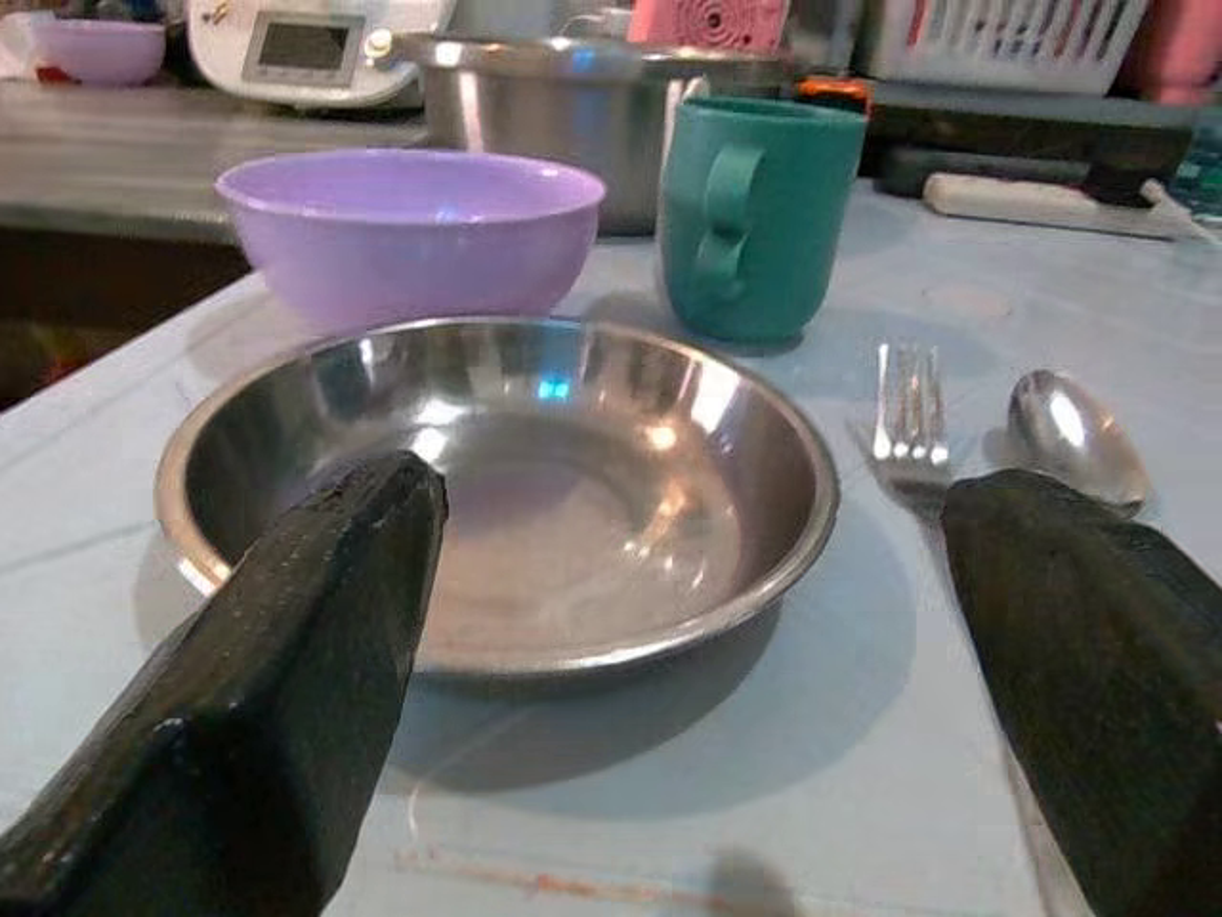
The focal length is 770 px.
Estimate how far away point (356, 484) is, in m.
0.09
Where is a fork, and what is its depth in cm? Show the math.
Location: (909, 449)
Edge pixels: (875, 431), (946, 431)
Size in pixels = 946 - 875 = 71 px
Physical size ≈ 2.4 cm
Distance = focal length · physical size / size in pixels = 770 · 2.4 / 71 = 26.0 cm
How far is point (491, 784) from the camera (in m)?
0.14
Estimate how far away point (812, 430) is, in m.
0.21
